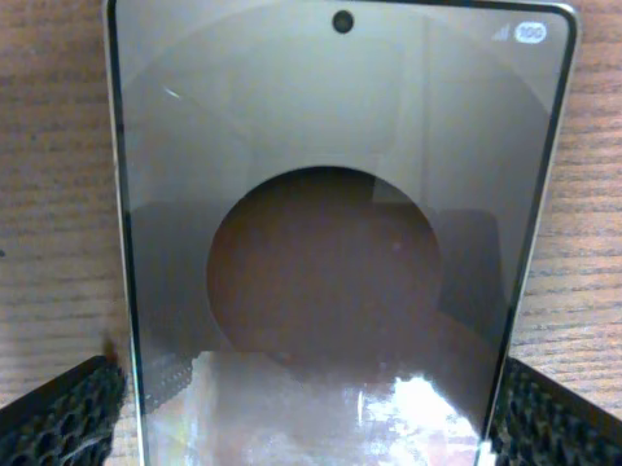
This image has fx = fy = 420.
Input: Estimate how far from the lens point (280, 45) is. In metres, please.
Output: 0.075
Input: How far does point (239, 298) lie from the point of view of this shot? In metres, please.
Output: 0.090
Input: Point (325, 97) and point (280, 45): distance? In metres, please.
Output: 0.012
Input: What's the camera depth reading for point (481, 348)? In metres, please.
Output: 0.097
